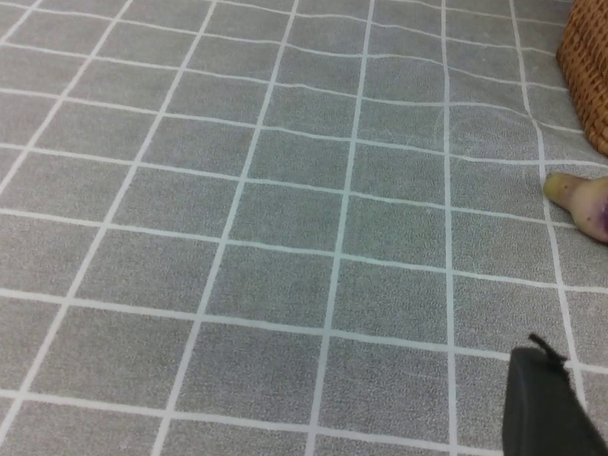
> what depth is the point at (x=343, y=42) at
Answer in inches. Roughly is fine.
15in
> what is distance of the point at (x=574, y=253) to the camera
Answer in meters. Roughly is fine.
0.27m
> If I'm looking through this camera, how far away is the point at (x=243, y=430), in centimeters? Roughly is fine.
21cm
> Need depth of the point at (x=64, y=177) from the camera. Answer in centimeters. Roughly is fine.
28cm
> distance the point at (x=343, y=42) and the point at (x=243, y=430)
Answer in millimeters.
248mm
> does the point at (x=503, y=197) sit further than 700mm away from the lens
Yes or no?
no
